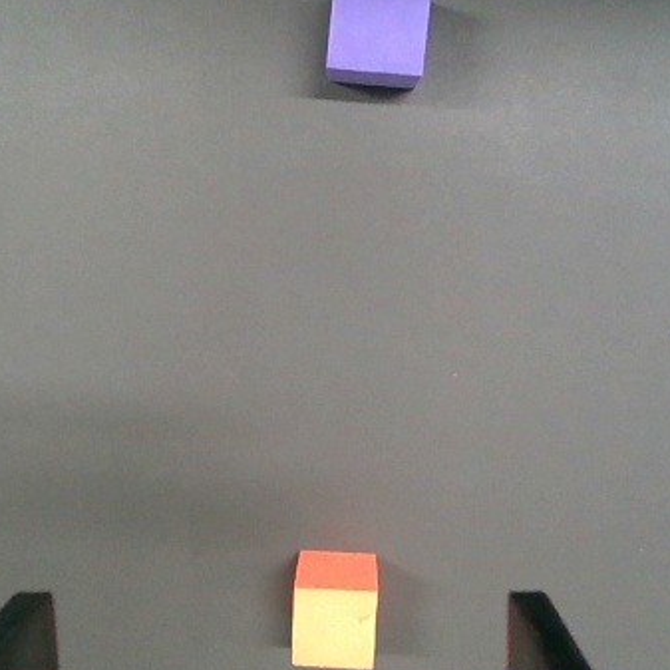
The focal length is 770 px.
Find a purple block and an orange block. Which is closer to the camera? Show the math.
Purple block: pixel (380, 10), depth ≈ 47.5 cm
Orange block: pixel (336, 583), depth ≈ 55.8 cm
Comparison: 47.5 < 55.8
Closer: purple block
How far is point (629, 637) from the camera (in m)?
0.607
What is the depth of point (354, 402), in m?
0.583
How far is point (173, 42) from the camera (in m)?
0.541
